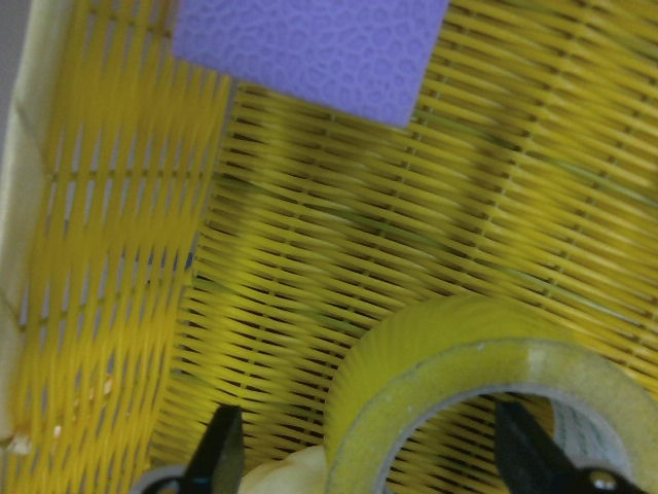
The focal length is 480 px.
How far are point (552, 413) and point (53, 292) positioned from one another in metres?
0.188

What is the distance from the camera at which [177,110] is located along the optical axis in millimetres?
159

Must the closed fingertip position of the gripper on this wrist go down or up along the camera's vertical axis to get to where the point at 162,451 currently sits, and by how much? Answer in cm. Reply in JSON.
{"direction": "down", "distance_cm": 3.5}

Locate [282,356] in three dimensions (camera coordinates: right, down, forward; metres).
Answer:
(-0.021, 0.047, 0.203)

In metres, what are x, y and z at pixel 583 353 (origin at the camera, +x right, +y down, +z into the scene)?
(0.074, 0.031, 0.140)

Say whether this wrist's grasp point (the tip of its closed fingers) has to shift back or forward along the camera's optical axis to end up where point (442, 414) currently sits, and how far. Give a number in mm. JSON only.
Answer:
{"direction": "forward", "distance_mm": 42}

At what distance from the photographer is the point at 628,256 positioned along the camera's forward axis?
0.586 ft

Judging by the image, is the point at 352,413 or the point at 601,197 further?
the point at 601,197

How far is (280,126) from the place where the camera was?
17.8 centimetres

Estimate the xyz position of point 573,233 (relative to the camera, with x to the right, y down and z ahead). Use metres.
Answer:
(0.090, -0.005, 0.178)

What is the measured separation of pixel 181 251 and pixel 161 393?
6.7cm

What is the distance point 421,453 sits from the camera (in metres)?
0.209

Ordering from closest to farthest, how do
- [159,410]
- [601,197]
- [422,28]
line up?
[422,28] < [601,197] < [159,410]

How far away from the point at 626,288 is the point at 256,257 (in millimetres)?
144

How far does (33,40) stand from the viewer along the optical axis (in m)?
0.116

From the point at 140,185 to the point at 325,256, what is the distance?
0.073 m

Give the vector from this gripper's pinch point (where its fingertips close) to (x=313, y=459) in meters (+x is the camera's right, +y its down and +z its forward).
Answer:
(-0.019, 0.030, 0.037)

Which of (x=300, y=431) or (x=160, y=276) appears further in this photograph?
(x=300, y=431)

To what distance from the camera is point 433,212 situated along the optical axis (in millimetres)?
182

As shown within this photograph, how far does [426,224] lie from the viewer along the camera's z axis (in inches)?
7.21

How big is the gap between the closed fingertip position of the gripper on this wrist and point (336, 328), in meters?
0.047

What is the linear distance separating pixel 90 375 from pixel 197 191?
76 millimetres

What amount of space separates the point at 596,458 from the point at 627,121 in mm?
117

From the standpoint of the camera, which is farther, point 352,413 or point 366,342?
point 366,342

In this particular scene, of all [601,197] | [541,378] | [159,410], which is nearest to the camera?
[541,378]

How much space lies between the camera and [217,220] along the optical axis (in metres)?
0.189

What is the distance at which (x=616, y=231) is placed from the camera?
0.579 feet
